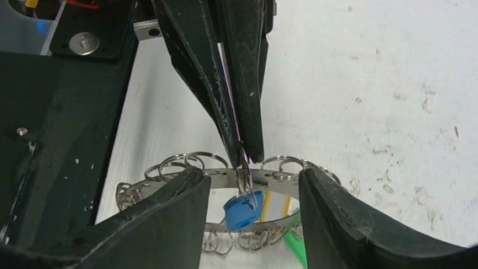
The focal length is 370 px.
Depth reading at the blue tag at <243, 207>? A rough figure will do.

18 centimetres.

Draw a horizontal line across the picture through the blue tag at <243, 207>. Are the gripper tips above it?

Yes.

